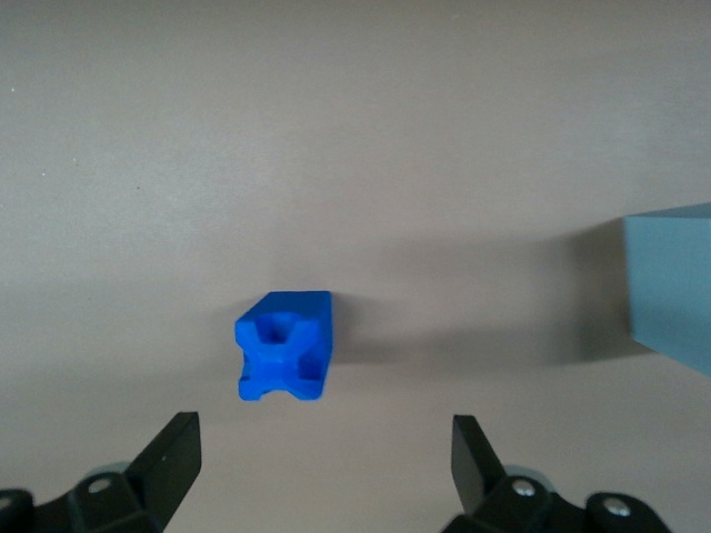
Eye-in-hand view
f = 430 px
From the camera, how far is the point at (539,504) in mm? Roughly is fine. 90 mm
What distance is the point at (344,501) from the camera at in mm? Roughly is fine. 319 mm
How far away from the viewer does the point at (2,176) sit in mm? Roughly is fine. 291 mm
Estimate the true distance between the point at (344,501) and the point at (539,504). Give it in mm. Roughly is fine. 266 mm
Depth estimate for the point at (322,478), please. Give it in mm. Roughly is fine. 317 mm
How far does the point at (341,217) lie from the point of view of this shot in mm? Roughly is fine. 293 mm
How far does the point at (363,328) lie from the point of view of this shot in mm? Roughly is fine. 303 mm
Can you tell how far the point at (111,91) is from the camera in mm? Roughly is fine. 284 mm
